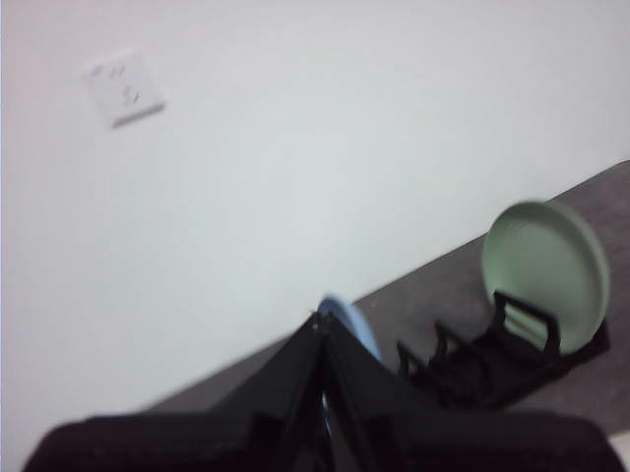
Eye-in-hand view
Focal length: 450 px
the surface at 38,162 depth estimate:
67 cm
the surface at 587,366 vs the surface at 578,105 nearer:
the surface at 587,366
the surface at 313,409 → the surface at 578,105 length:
107 cm
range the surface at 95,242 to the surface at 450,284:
60 cm
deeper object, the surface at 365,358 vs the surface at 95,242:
the surface at 95,242
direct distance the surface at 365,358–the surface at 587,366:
55 cm
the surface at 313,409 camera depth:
11 cm
